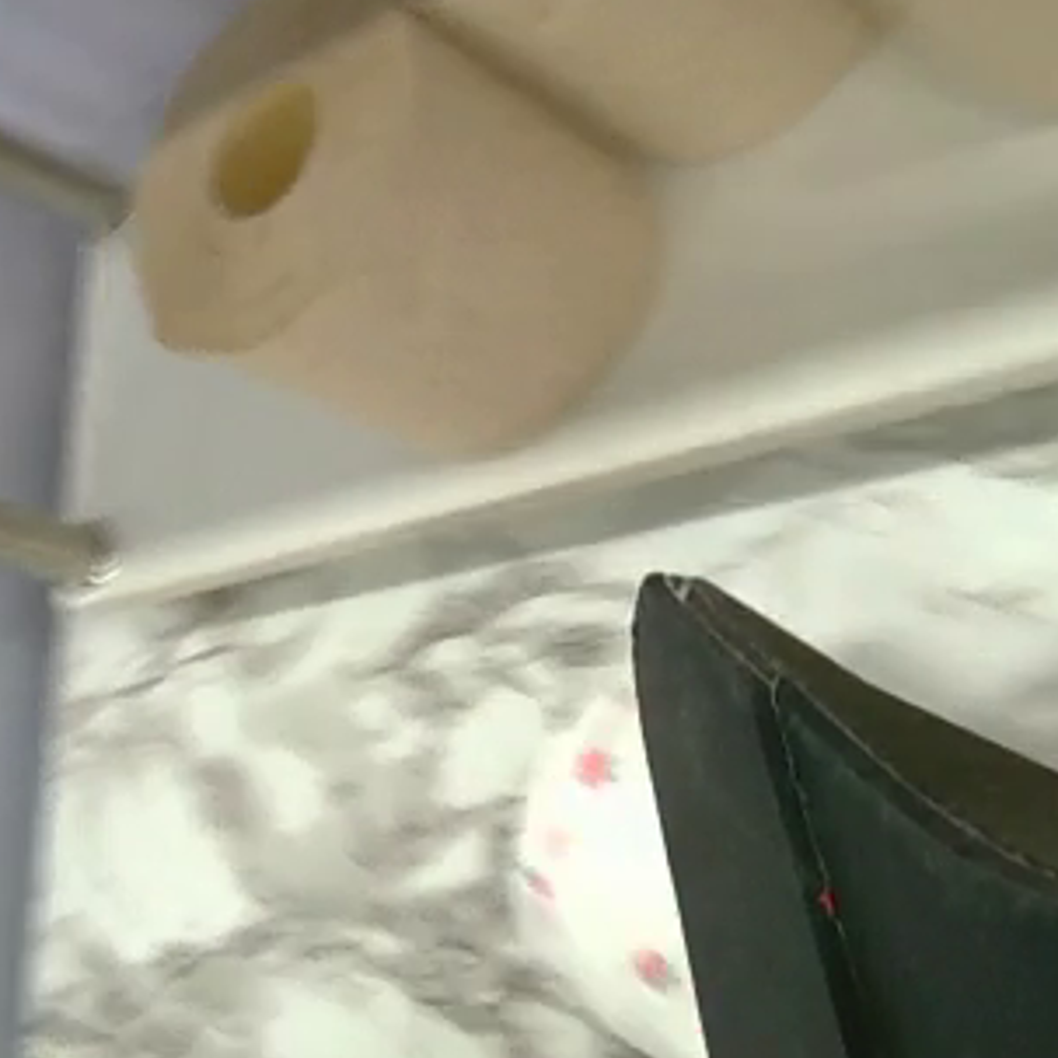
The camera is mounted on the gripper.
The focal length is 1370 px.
Which way, left or right, is the wrong direction to pan the camera to centre the tan-brown paper towel roll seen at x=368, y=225? Answer: Right.
In a horizontally flipped, selfie-style version of this photo, is the tan-brown paper towel roll on the left or right? Answer: Right.
